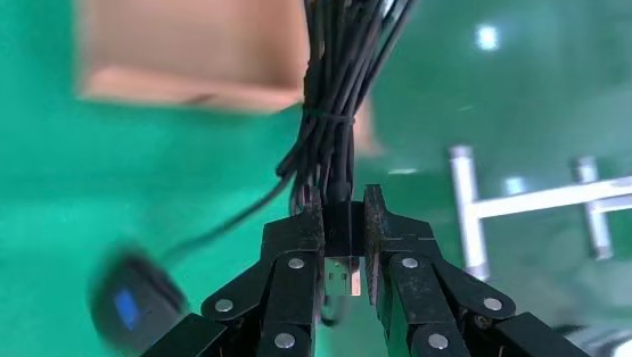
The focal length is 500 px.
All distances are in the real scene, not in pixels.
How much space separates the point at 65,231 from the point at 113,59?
14.4 cm

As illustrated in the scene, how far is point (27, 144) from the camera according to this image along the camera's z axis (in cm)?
35.4

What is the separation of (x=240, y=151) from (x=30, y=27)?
0.631ft

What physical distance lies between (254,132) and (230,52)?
3.07 inches

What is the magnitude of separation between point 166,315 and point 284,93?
208 millimetres

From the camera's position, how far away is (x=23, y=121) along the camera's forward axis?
0.355 m

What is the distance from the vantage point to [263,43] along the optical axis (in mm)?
491

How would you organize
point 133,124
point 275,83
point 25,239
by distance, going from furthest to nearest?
point 275,83
point 133,124
point 25,239

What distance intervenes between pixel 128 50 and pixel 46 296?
0.672 feet

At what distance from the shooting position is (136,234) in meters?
0.389

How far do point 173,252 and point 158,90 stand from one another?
0.434 feet

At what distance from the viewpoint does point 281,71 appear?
1.555ft

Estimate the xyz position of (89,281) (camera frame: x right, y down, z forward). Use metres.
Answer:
(-0.168, 0.076, 0.362)

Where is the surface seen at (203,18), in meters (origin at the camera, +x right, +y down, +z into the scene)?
(-0.104, -0.148, 0.461)

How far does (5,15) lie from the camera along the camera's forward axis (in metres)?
0.361

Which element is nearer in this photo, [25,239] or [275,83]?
[25,239]

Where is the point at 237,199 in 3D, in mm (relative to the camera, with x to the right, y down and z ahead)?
(-72, 19, 451)

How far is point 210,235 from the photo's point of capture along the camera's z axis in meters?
0.428

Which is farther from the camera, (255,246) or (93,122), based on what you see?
(255,246)

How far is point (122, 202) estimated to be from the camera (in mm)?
388

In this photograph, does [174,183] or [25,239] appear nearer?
[25,239]

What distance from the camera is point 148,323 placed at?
1.254ft

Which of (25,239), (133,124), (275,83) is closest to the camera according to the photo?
(25,239)
